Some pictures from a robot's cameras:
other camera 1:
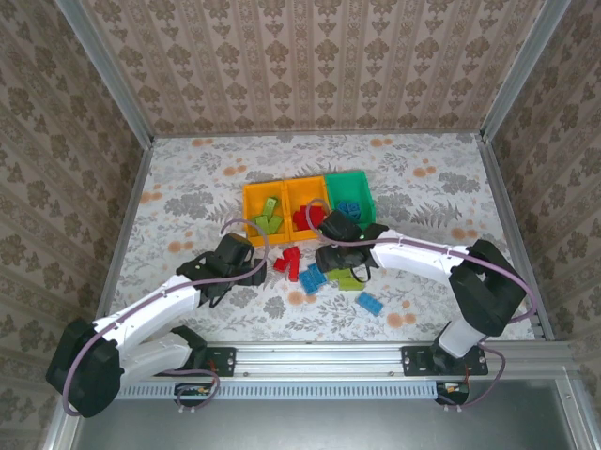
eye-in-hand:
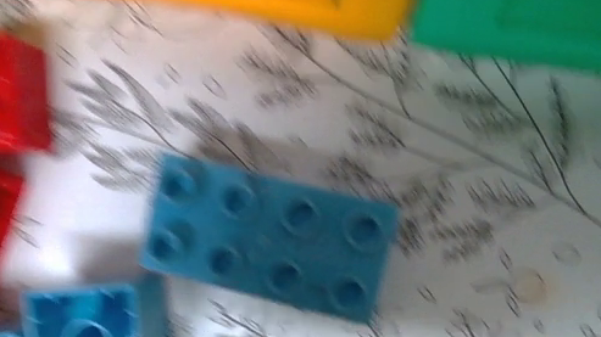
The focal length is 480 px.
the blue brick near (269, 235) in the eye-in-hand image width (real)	3cm
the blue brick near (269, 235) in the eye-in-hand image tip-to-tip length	6cm
